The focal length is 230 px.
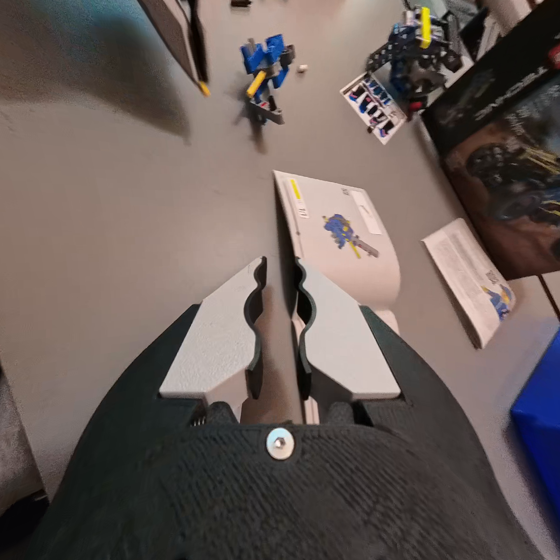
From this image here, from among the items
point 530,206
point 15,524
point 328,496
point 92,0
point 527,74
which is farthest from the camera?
point 530,206

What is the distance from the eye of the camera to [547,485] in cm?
24.9

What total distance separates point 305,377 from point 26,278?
0.15 m

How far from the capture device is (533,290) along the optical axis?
35.5cm

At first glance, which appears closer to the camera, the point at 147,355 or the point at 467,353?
the point at 147,355

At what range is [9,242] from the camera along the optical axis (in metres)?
0.12

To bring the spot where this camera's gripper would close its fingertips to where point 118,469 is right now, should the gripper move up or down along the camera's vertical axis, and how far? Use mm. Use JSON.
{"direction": "down", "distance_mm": 54}

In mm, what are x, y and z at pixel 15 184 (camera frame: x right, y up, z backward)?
(-143, 52, -127)

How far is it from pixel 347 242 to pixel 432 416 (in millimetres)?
153

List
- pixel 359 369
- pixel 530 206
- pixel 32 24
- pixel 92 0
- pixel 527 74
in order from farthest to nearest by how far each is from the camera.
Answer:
pixel 530 206 > pixel 527 74 > pixel 92 0 > pixel 32 24 > pixel 359 369

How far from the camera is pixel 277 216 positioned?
19.4cm

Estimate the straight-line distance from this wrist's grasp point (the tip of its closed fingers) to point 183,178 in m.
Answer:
0.09

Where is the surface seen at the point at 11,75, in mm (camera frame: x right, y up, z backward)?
(-157, 120, -138)

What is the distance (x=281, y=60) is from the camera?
0.19 metres

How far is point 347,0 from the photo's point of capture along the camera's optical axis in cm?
32.3

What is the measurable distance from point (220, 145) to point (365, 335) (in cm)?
18.2

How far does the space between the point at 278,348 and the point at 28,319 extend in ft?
0.45

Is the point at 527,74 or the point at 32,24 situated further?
the point at 527,74

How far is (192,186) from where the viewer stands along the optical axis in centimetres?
16.9

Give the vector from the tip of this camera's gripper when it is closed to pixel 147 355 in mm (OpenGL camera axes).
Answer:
(-41, -38, 80)

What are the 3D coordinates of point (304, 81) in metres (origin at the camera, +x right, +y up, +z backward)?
(0.026, 0.208, -0.247)

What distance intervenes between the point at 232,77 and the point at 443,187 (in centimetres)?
28.8

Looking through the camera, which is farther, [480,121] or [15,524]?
[480,121]

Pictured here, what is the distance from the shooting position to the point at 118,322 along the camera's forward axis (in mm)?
132

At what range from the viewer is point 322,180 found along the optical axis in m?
0.23

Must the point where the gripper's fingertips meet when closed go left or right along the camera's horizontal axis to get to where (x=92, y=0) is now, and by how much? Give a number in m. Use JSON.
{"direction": "left", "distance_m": 0.135}
